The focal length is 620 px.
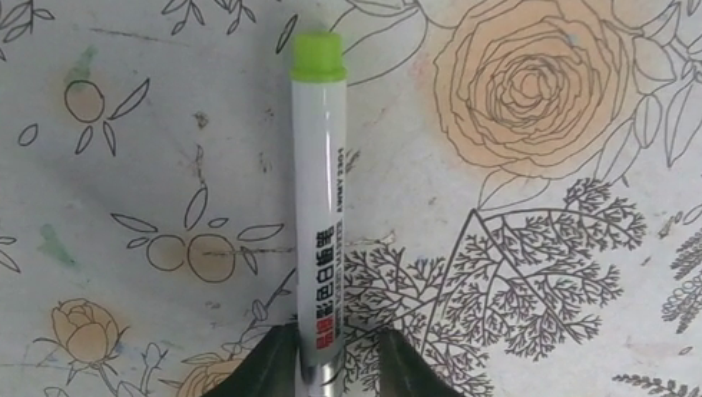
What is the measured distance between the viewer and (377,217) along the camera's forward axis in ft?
0.444

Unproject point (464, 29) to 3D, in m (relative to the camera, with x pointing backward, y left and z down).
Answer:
(-0.119, -0.021, -0.032)

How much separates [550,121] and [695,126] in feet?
0.099

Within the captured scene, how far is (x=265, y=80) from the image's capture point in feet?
0.402

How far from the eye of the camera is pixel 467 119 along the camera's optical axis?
0.126 m

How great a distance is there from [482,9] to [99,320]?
0.110 m

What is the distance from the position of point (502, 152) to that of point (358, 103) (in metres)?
0.032

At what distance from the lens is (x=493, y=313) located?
14.6 cm

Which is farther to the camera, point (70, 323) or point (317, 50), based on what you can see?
point (70, 323)

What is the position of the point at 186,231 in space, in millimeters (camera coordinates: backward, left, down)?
(-136, 36, 7)

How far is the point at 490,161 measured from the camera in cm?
13.0

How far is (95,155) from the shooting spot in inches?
5.04

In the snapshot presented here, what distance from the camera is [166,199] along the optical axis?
13.3 cm

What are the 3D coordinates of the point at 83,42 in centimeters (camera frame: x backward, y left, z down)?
(-11.9, 5.1, -2.9)

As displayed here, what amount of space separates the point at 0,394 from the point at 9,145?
0.232ft

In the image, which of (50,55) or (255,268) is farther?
(255,268)

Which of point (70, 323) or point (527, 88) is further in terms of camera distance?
point (70, 323)

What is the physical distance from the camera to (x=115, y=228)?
5.32 inches

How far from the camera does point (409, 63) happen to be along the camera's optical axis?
122 mm

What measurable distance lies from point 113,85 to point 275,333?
0.060 m
